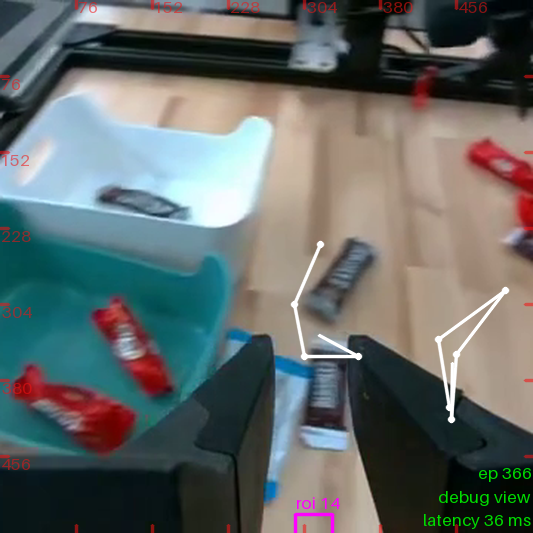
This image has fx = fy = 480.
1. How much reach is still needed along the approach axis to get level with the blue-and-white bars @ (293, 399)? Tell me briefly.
17.4 centimetres.
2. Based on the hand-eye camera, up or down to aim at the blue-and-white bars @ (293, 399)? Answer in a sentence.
It's down.
